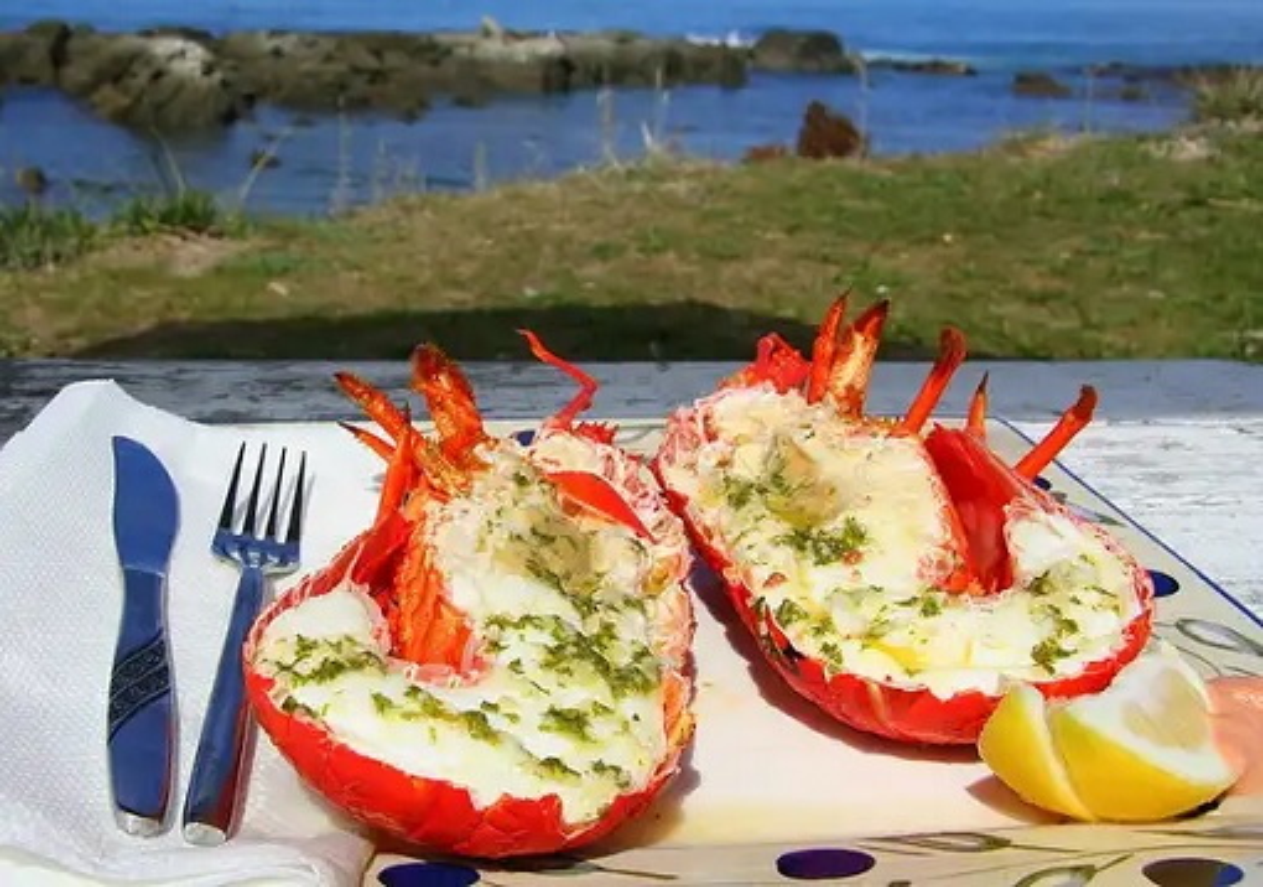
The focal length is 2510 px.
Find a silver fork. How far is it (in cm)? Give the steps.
Position in the image: (229, 677)
Edges: (204, 841), (283, 449)
Apparent span = √((283 - 204)² + (841 - 449)²) = 400 px
True span ≈ 14.9 cm
Depth = focal length · true span / apparent span = 2510 · 14.9 / 400 = 93.5 cm
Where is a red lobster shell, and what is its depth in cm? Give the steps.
Position in the image: (481, 642)
Edges: (427, 846), (560, 365)
Apparent span = √((560 - 427)² + (846 - 365)²) = 499 px
True span ≈ 19.0 cm
Depth = focal length · true span / apparent span = 2510 · 19.0 / 499 = 95.6 cm
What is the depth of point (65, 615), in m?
0.998
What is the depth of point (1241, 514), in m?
1.211
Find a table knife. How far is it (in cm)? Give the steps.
Position in the image: (142, 645)
Edges: (142, 447), (142, 833)
Apparent span = 833 - 447 = 386 px
True span ≈ 15.1 cm
Depth = focal length · true span / apparent span = 2510 · 15.1 / 386 = 98.2 cm
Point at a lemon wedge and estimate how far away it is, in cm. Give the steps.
Position in the image: (1113, 744)
Edges: (981, 754), (1212, 737)
Apparent span = √((1212 - 981)² + (754 - 737)²) = 232 px
True span ≈ 8.2 cm
Depth = focal length · true span / apparent span = 2510 · 8.2 / 232 = 88.7 cm
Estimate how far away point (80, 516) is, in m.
1.085
